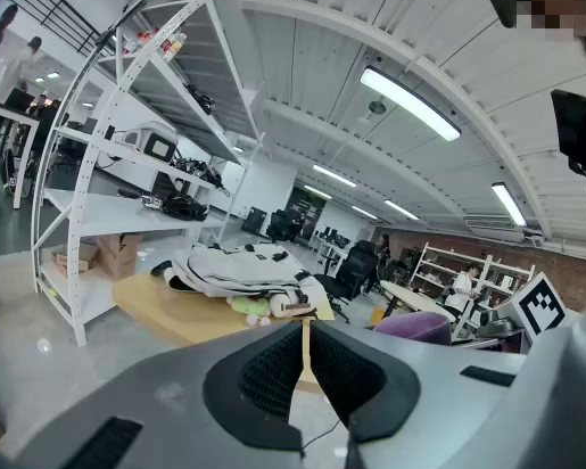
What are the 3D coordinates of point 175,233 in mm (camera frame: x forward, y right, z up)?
(2285, -1719, 14)

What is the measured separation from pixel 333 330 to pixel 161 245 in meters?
2.26

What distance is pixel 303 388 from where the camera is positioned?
279mm

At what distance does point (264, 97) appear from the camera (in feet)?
8.85

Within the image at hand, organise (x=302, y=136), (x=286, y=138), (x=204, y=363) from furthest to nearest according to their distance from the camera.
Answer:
(x=286, y=138) → (x=302, y=136) → (x=204, y=363)

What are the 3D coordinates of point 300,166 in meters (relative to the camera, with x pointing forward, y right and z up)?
(5.323, 0.242, 2.175)

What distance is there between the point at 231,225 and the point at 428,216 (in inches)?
232.93

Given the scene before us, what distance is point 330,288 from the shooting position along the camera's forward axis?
2.05m

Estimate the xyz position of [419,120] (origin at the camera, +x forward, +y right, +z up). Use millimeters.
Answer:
(1712, 1647, 1537)

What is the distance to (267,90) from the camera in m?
2.54

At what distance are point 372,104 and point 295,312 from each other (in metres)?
2.17

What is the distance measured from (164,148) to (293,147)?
13.583ft

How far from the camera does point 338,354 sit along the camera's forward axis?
7.6 centimetres

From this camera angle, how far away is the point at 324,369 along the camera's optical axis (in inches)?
3.46

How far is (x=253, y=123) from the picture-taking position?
1.80 metres

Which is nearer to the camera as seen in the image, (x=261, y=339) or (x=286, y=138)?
(x=261, y=339)

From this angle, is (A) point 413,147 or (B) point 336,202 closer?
(A) point 413,147

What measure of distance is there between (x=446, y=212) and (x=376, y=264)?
3405 mm

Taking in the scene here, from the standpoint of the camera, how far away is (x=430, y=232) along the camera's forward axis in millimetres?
4391

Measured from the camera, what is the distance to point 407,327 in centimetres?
16.7

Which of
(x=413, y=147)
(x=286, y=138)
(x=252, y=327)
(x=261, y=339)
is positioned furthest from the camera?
(x=286, y=138)

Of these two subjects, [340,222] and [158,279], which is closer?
[158,279]

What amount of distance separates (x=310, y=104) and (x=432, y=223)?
4.89m
